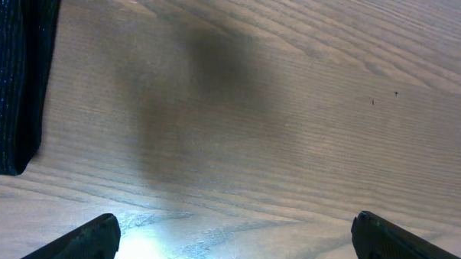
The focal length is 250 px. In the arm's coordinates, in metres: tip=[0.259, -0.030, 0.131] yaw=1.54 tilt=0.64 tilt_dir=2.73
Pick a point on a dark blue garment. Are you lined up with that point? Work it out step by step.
Dark blue garment: at (23, 18)
Spot straight below the gripper: (194, 193)
Offset right in the image ≈ -0.138 m
Offset up in the image ≈ 0.137 m
Image right, in the arm's axes = (cos(yaw), sin(yaw)) = (cos(1.54), sin(1.54)) = (0.031, 1.000)
Image up, in the arm's axes = (-sin(yaw), cos(yaw)) = (-1.000, 0.031)
Move = offset right · image right + offset up · image up = -0.138 · (0.031, 1.000) + 0.137 · (-1.000, 0.031) = (-0.141, -0.134) m
Goal = tip + move = (0.259, -0.030) + (-0.141, -0.134) = (0.118, -0.164) m
Length of the move = √((-0.141)² + (-0.134)²) = 0.195 m
Lined up (within 0.02 m)? 0.195 ≥ 0.02, so no
